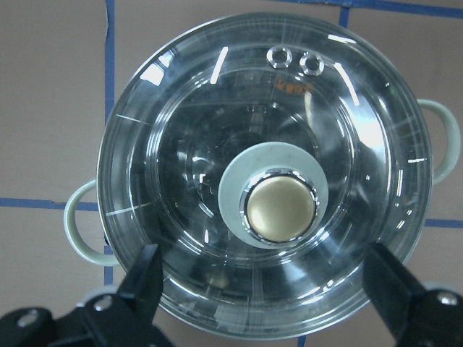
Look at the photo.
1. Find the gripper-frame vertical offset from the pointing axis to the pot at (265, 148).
up by 0.042 m
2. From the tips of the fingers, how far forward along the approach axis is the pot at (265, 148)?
0.057 m
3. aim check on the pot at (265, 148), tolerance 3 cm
no
